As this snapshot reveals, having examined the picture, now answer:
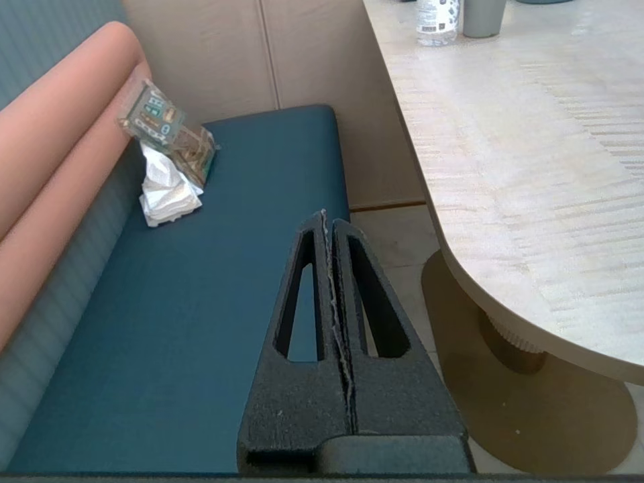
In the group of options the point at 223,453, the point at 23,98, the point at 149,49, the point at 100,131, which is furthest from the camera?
the point at 149,49

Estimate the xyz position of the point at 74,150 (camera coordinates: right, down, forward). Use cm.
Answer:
(-50.0, -18.5, 84.1)

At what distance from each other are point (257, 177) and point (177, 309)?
478mm

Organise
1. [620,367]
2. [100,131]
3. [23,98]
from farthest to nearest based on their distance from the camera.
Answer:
[100,131] > [23,98] > [620,367]

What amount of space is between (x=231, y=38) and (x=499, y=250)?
4.242 ft

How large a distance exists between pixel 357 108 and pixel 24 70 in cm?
107.6

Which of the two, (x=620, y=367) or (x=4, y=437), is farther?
(x=4, y=437)

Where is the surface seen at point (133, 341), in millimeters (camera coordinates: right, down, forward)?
(-354, 187, 792)

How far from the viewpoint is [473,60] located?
73.6cm

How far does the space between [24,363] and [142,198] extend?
536mm

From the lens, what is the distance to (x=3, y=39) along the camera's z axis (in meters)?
0.724

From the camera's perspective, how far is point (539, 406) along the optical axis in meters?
1.081

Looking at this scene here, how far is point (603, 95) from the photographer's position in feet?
1.912

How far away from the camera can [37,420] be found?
0.685m

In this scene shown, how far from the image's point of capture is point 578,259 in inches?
14.60

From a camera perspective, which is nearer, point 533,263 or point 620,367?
point 620,367

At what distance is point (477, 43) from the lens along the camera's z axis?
0.798m

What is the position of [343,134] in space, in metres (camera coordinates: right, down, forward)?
(0.082, -0.405, 1.653)

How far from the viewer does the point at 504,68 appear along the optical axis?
0.695m

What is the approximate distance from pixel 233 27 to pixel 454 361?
3.963 feet

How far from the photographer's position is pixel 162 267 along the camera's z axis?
941 millimetres

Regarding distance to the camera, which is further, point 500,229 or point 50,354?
point 50,354

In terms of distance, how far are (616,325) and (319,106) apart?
4.371 ft
